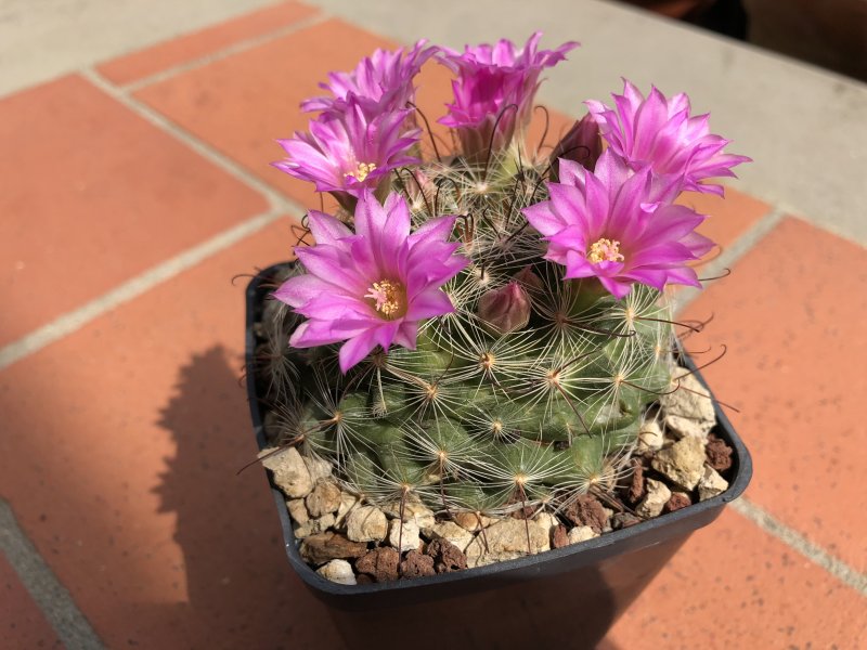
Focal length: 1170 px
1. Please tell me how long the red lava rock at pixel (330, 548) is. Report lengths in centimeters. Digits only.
1
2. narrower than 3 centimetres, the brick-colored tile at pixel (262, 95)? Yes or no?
no
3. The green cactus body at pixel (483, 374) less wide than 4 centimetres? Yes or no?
no
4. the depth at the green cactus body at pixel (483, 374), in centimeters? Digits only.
17
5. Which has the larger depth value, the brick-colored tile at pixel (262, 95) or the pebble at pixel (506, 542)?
brick-colored tile
